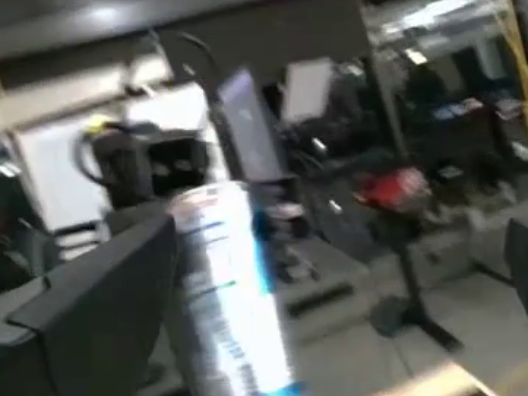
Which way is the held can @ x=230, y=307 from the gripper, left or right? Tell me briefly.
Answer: The held can @ x=230, y=307 is positioned to the gripper's left.
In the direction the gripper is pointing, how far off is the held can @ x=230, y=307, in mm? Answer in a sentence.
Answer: The approach-axis offset between the TCP and the held can @ x=230, y=307 is 98 mm.
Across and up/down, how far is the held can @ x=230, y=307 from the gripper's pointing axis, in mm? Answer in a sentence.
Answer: It's 50 mm left and 100 mm down in the gripper's frame.
